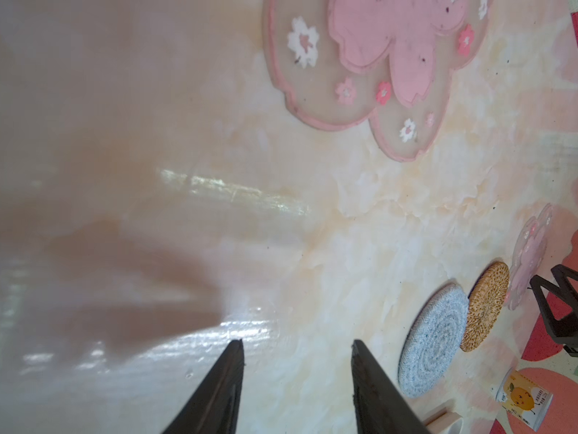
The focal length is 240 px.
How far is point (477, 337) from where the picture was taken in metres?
0.291

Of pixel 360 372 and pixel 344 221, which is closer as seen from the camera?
pixel 360 372

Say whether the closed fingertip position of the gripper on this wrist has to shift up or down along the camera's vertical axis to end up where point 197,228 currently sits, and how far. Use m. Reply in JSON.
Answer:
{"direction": "up", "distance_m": 0.045}

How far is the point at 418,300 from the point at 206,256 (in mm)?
179

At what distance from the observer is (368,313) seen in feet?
0.531

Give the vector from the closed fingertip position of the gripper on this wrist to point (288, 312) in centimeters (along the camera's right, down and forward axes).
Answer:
(-0.2, -0.4, 2.9)

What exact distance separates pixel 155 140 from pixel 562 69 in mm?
371

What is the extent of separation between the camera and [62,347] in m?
0.078

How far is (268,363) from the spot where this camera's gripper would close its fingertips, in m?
0.039

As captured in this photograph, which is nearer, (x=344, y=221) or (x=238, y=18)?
(x=238, y=18)

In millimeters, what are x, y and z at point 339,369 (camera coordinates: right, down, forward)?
(33, 94, 161)

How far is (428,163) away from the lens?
15.4 cm

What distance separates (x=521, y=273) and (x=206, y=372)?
1.474 ft

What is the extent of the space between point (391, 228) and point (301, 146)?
83mm

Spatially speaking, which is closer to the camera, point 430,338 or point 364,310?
point 364,310

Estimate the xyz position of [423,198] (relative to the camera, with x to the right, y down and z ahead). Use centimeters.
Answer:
(9.1, -1.2, 16.1)

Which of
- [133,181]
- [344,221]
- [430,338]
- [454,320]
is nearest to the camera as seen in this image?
[133,181]

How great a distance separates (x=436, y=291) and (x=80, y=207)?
0.243 metres

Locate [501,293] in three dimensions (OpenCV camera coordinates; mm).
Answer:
(269, 91, 298)

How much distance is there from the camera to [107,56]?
0.214 ft

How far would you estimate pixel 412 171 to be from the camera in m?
0.147

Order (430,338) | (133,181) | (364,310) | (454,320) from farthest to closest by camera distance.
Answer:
(454,320) > (430,338) > (364,310) > (133,181)

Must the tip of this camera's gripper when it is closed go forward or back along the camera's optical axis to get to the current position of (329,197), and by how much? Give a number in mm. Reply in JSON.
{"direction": "forward", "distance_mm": 23}

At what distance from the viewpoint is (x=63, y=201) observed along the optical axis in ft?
0.226

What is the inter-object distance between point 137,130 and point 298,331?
0.367 feet

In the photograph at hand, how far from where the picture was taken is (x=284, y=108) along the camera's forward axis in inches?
3.72

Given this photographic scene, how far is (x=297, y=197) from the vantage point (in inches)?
4.27
